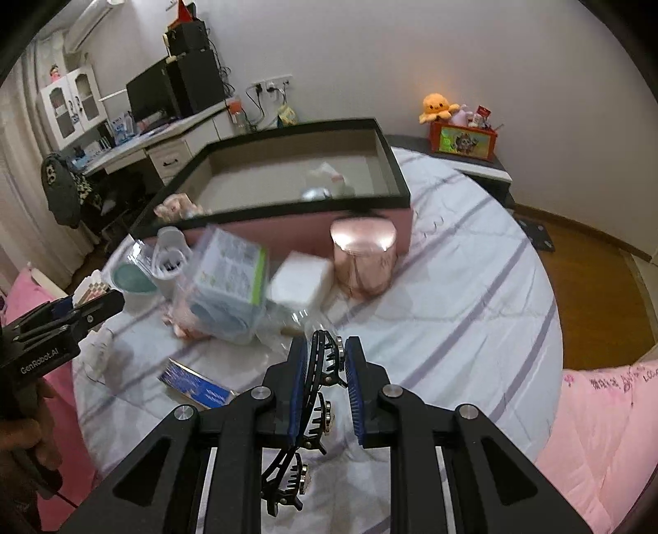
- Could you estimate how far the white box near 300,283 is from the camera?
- 0.187m.
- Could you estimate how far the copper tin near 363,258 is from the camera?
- 0.166m.
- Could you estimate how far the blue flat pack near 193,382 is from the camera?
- 0.149m.
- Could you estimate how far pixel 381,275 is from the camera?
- 0.180m.
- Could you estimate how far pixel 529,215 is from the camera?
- 1.232m.
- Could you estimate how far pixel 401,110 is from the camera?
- 1.070m.
